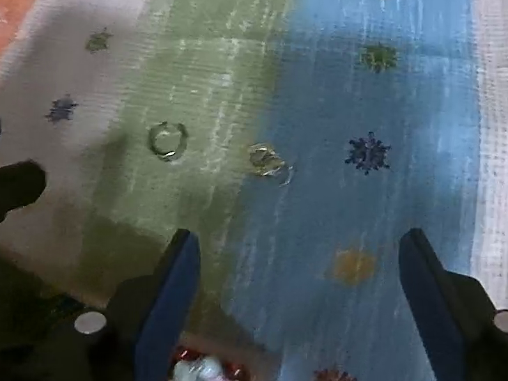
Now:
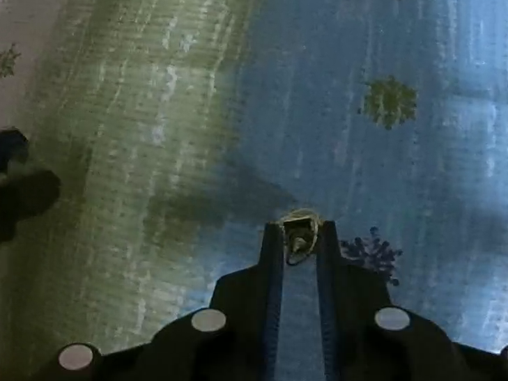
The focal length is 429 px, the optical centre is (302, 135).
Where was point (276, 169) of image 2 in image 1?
[306, 97]
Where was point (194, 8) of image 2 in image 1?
[247, 5]
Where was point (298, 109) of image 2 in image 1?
[320, 63]
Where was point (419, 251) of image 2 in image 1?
[403, 145]
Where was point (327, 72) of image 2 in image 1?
[338, 41]
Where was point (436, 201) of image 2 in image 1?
[411, 115]
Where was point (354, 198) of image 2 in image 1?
[357, 113]
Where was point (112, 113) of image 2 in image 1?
[192, 68]
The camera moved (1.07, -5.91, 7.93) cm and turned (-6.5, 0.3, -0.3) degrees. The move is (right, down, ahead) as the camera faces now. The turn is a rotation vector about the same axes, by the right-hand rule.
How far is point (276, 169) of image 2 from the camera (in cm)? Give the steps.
In image 1: (306, 97)
Lens distortion: small
Without the rotation = (306, 97) rotated by (6.5, -0.3, 0.3) degrees = (304, 47)
Shift in y = 47 - 169 = -122 px
Pixels from centre = 47 - 135 = -88 px
Depth = (focal length * move down - pixels from centre * move ahead) / shift = (429 * (-5.91) - (-88) * 7.93) / (-122) = (-2535.39 - (-697.84)) / (-122) = -1837.55 / (-122) = 15.1 cm
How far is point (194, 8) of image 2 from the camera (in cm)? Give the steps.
In image 1: (247, 5)
Lens distortion: too large to triangulate
Estimated depth ~ 17.6 cm
